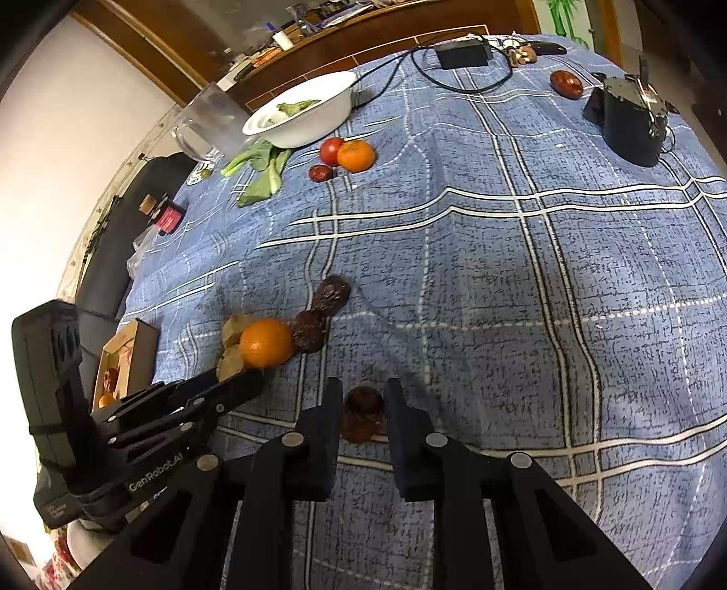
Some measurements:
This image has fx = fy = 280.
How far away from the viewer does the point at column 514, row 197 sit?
14.7 centimeters
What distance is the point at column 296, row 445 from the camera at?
7.2 centimeters
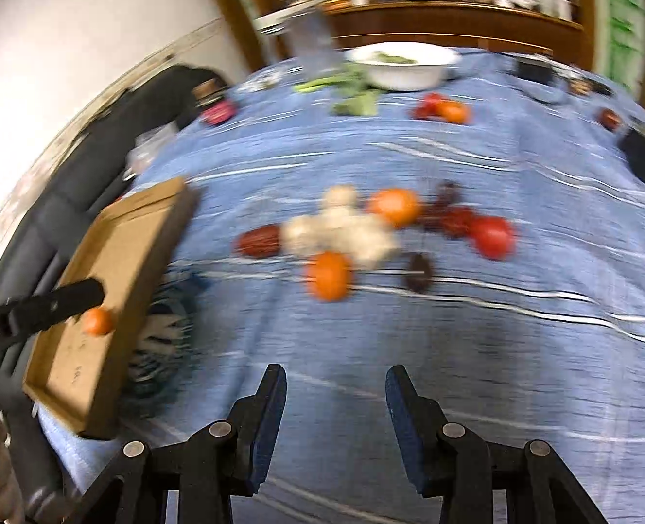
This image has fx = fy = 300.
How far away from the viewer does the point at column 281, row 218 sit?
27.3 centimeters
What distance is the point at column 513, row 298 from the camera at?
16.4 centimeters
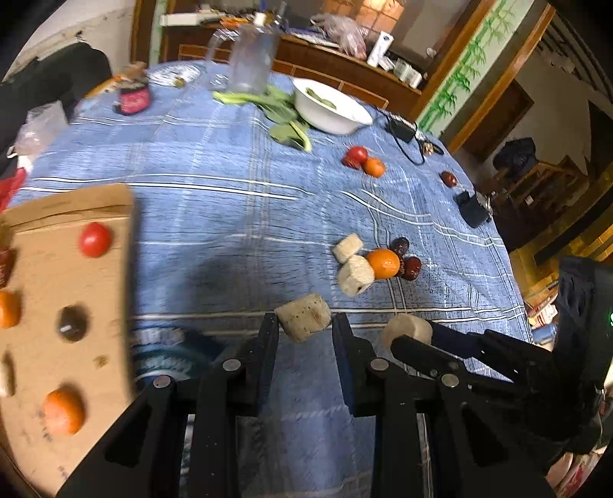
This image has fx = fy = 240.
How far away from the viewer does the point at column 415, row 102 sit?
73.0 centimeters
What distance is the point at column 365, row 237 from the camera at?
26.2 centimeters
